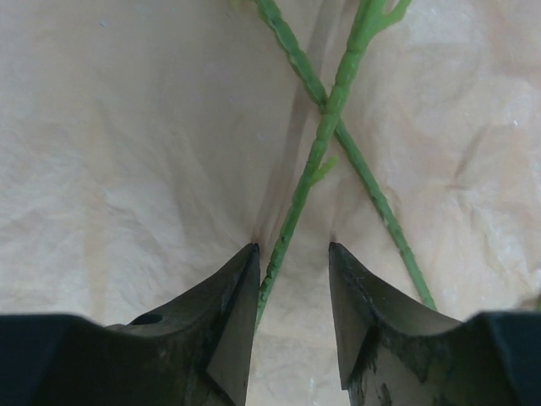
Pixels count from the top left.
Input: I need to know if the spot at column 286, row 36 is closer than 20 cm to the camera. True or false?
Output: true
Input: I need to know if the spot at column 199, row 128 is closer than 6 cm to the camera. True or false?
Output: false
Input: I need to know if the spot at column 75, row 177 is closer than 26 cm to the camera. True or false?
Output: true
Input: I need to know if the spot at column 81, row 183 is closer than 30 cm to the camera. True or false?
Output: true
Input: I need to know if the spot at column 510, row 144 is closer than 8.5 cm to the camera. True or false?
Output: false
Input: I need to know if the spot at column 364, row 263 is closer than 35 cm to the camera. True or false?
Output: true
